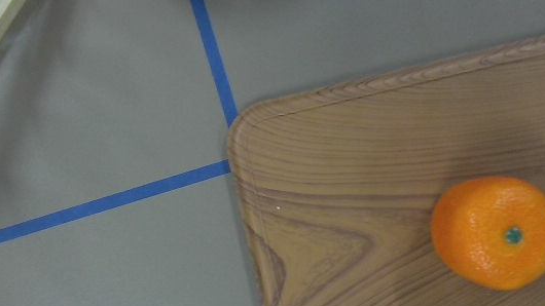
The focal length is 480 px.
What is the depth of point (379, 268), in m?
0.333
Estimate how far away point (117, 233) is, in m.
0.354
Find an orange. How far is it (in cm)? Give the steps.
Pixel: (494, 223)
Edges: (494, 177), (494, 289)
Size in the image = 289 - 177 = 112 px
Real size ~ 6.9 cm
Depth = focal length * real size / size in the image = 480 * 6.9 / 112 = 29.6 cm
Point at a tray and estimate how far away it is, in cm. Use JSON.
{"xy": [343, 166], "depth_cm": 33.6}
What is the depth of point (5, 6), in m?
0.345
